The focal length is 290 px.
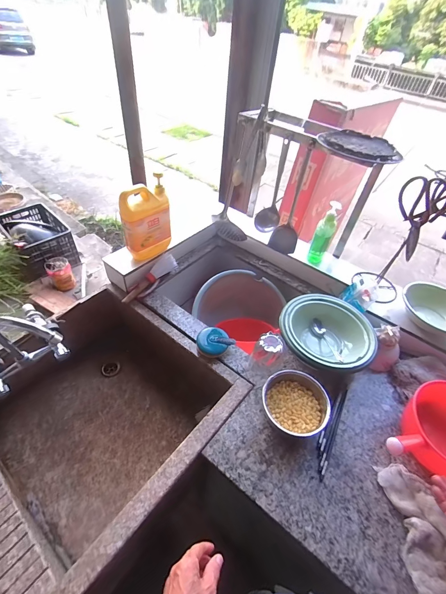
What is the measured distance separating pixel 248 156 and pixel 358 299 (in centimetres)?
53.8

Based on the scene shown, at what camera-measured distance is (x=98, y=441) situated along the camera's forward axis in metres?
0.811

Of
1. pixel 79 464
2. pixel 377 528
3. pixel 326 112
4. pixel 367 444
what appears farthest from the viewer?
pixel 326 112

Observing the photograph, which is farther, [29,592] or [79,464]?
[79,464]

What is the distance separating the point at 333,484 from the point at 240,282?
74.1cm

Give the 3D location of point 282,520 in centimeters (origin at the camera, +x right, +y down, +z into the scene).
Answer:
(11.3, 42.3, 55.0)

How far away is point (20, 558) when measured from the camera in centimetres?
51.3

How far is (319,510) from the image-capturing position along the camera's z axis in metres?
0.566

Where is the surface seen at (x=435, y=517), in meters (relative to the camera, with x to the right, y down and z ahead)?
(0.393, 0.407, 0.537)

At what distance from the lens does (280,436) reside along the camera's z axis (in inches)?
25.68

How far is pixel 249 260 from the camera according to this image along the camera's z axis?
3.482 feet

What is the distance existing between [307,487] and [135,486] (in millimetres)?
436

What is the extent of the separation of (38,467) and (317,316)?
849 millimetres

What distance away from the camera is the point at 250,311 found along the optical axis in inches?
46.86

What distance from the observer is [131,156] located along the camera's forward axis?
3.591 ft

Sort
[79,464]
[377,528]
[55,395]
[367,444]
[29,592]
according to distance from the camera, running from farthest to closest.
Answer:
[55,395] > [79,464] > [367,444] > [377,528] > [29,592]

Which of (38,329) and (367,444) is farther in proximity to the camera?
(367,444)

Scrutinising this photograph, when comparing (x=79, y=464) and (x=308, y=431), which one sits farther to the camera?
(x=79, y=464)

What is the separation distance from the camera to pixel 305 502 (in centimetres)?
57.3

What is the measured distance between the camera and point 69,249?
1965 millimetres

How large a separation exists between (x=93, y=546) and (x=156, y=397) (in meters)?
0.439

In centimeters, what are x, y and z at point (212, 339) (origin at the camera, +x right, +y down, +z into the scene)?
(-2.9, 11.5, 78.8)

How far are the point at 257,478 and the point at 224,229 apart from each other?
730 millimetres
